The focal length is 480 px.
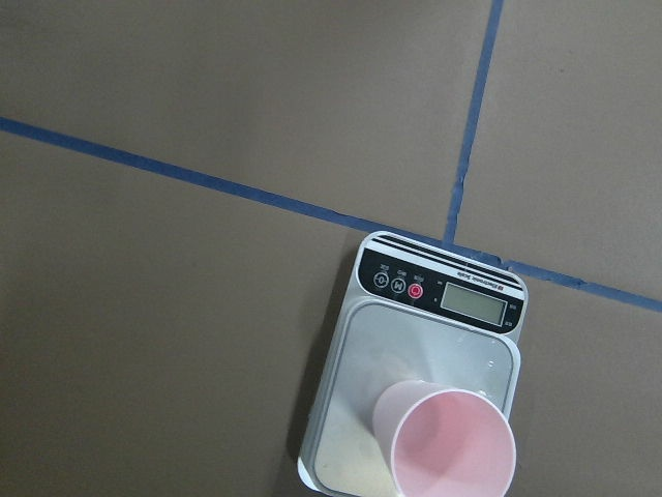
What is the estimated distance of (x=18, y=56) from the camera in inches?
14.60

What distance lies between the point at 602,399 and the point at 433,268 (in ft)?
0.652

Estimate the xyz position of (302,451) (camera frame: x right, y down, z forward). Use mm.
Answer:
(-22, 153, 366)

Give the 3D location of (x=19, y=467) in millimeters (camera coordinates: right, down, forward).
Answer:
(-232, 160, 354)

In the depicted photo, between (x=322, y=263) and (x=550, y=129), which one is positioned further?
(x=550, y=129)

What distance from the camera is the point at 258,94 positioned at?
39.7 cm

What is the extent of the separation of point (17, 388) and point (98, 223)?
137 millimetres

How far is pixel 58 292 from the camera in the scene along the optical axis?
36.6 cm

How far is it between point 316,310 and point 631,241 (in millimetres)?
297

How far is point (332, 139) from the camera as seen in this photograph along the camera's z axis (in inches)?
15.91

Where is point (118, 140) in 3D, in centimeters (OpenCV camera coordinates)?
(-16.8, -8.7, 37.9)

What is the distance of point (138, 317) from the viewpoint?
1.224ft

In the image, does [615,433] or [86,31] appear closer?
[86,31]

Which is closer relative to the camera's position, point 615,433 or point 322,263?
point 322,263

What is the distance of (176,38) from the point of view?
39.0 cm

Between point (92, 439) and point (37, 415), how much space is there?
4.4 centimetres

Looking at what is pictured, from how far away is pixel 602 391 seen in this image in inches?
16.77

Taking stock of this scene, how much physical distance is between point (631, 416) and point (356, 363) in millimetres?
265

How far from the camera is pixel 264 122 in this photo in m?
0.397

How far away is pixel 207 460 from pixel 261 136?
10.27 inches

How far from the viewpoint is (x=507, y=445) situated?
299mm
